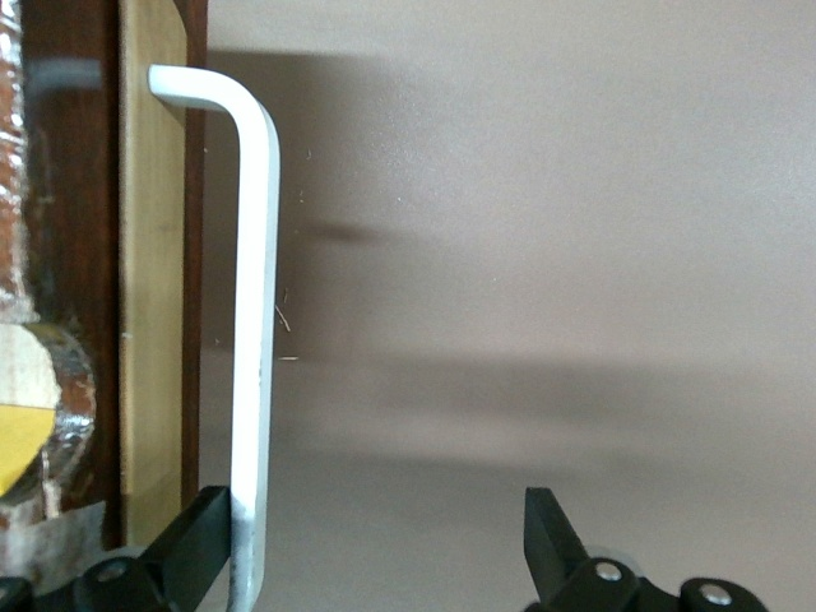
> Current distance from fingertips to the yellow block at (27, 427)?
Looks like 100 millimetres.
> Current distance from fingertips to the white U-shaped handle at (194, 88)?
Looks like 136 millimetres.
